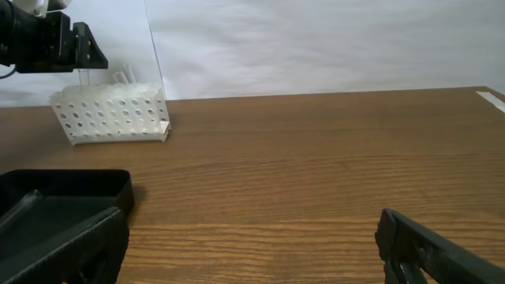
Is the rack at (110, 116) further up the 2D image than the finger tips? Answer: Yep.
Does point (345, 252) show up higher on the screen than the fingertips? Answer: Nope.
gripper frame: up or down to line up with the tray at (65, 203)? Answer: Shift down.
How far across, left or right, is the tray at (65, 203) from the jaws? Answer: Close to 10.1 in left.
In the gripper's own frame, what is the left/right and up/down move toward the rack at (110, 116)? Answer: It's 9.9 in left and 3.8 in down in the gripper's frame.
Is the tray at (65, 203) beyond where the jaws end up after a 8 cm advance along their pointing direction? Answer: Yep.
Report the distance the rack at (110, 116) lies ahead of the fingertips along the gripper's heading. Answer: Looks like 13.4 in.
